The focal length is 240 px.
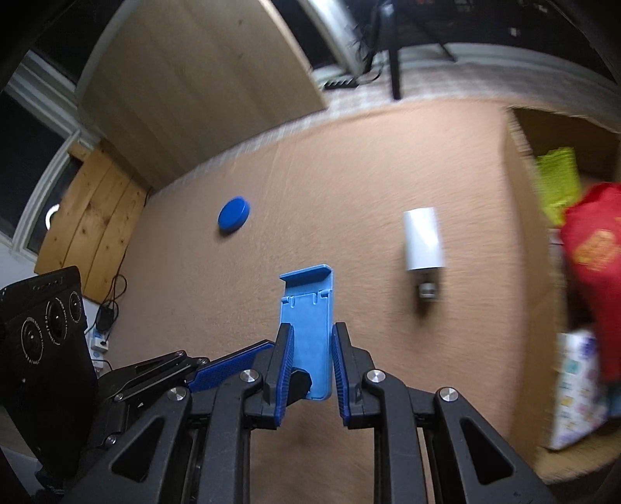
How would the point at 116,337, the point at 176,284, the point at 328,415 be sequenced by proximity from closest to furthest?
the point at 328,415 < the point at 176,284 < the point at 116,337

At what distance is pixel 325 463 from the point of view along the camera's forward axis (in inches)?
5.92

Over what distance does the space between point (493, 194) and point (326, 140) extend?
218 millimetres

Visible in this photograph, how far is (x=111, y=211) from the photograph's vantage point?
49.8 cm

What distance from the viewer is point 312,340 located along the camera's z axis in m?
0.12

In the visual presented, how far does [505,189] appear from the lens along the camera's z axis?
0.16m

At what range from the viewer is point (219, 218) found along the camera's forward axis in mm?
314

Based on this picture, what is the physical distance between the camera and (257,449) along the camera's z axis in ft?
0.59

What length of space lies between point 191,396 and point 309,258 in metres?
0.18

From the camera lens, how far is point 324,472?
147 mm

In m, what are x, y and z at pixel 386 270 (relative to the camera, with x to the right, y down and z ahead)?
(0.062, 0.001, 0.191)

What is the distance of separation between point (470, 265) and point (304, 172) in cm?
21.6

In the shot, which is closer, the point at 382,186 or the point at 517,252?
the point at 517,252

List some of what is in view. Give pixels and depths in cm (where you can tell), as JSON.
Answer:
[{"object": "white charger plug", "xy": [422, 240], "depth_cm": 14.9}, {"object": "open cardboard box", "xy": [532, 272]}, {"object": "light blue phone stand", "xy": [308, 309], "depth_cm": 13.5}, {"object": "blue round disc", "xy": [234, 214], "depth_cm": 29.8}, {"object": "red bag", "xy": [594, 247]}]

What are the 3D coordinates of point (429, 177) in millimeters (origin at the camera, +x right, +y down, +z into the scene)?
(113, -88, 198)

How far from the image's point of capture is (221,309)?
0.27 metres

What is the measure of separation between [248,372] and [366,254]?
0.497ft

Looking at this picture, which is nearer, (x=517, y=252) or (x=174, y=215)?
(x=517, y=252)
